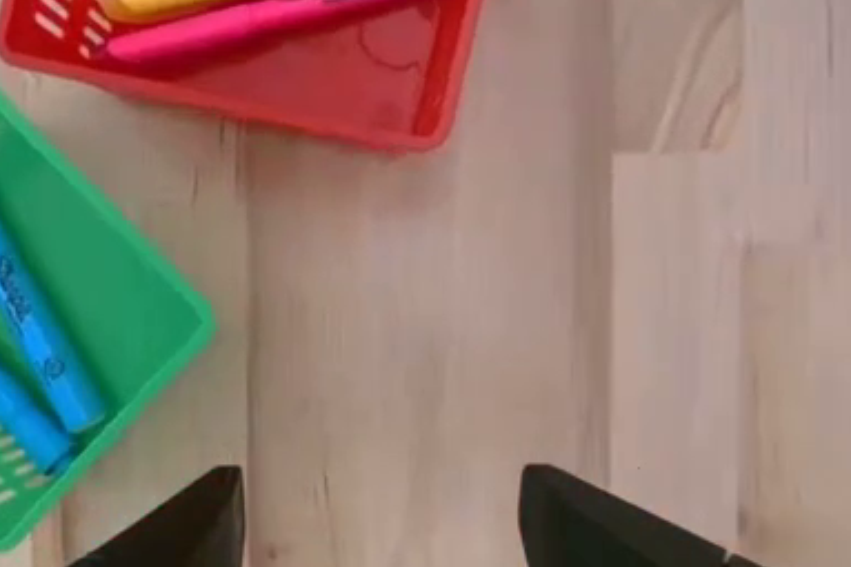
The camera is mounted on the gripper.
<question>Plotting raw top-origin pixel (x, y) centers on a standard y-up chart, which point sits nearer the chart's top, the pink marker located at x=201, y=34 or the blue marker located at x=67, y=385? Return JSON.</question>
<answer>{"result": "the blue marker"}</answer>
<question>If columns are counted from the image's left edge, is the pink marker located at x=201, y=34's column number minus the blue marker located at x=67, y=385's negative or positive? Return JSON.</question>
<answer>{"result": "positive"}</answer>
<question>If you cropped inward from the left edge of this photo, which would be cut off first, the pink marker located at x=201, y=34 or the blue marker located at x=67, y=385? Return JSON.</question>
<answer>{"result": "the blue marker"}</answer>
<question>Does a band rising from the image's bottom edge touch the blue marker located at x=67, y=385 before it touches the pink marker located at x=201, y=34? Return JSON.</question>
<answer>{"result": "yes"}</answer>
